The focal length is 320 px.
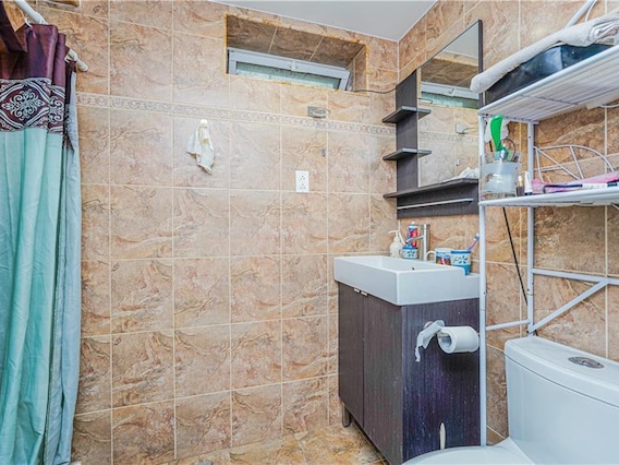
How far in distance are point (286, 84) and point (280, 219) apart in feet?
2.44

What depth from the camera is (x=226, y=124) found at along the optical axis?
5.55 feet

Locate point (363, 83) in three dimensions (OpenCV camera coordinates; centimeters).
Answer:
(33, -91, 196)

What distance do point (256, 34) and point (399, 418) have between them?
6.72 feet

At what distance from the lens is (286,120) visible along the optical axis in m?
1.78

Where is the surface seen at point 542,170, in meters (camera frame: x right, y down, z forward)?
(0.84, -0.22, 1.14)

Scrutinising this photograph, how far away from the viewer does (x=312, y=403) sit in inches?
71.4

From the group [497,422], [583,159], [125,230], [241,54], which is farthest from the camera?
[241,54]

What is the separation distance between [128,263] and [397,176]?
5.13ft

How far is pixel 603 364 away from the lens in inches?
34.8

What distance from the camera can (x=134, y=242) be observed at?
157 centimetres

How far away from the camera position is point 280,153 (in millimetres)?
1772

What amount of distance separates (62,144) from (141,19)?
0.74 meters

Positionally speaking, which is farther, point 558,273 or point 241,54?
point 241,54

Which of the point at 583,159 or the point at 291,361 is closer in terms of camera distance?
the point at 583,159

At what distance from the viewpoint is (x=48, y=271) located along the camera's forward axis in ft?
4.24

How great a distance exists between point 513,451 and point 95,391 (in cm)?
173

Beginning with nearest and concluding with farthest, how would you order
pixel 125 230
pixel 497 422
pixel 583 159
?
pixel 583 159
pixel 497 422
pixel 125 230

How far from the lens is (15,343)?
3.89 ft

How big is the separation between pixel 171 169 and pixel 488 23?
1595 mm

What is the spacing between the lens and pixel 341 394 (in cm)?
180

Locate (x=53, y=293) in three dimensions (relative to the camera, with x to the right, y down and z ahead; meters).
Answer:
(-1.05, 0.25, 1.36)

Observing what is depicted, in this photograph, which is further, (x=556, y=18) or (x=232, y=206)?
(x=232, y=206)
